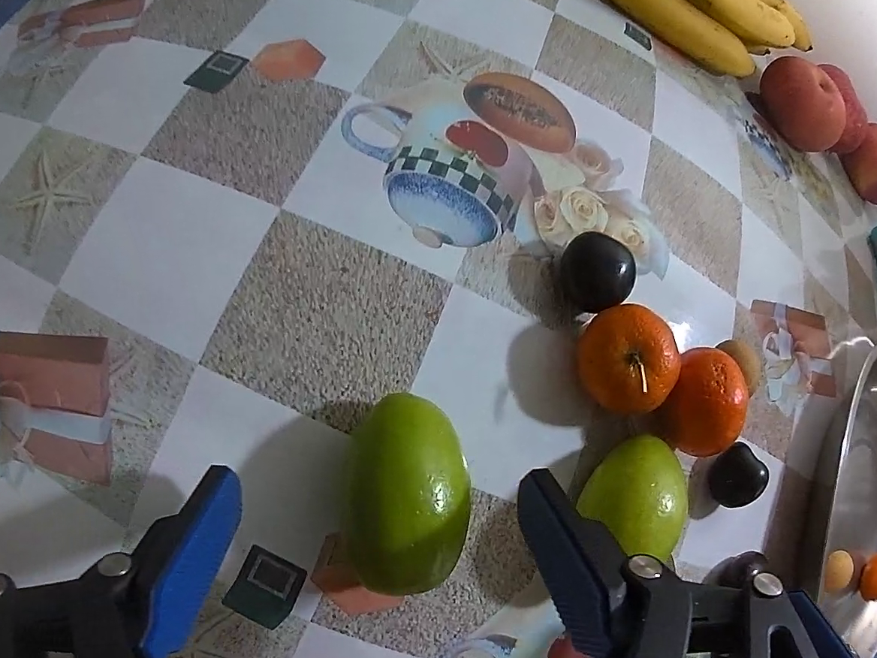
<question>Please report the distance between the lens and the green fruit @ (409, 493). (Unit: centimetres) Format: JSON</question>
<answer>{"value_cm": 11.0}</answer>
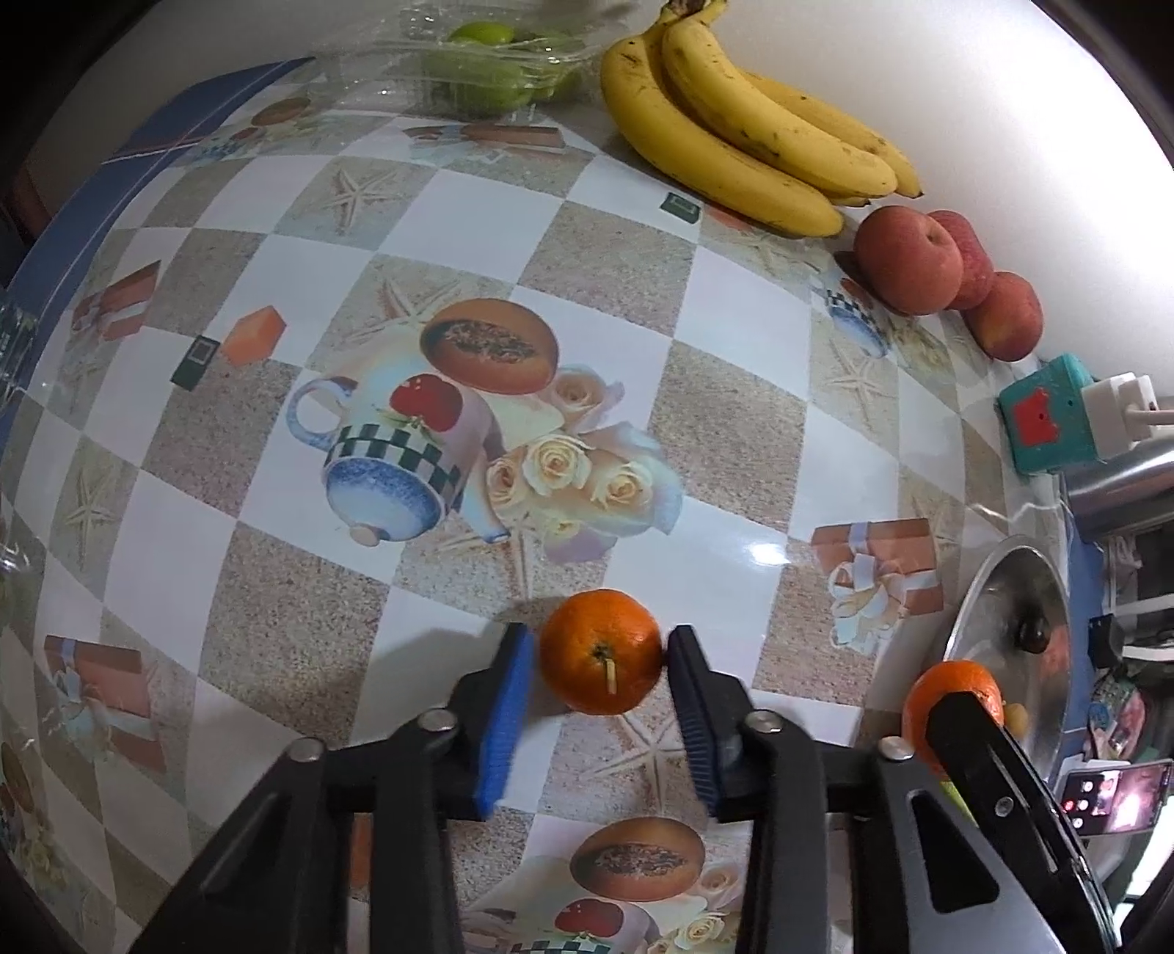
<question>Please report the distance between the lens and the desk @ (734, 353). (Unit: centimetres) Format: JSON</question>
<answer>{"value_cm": 17.5}</answer>
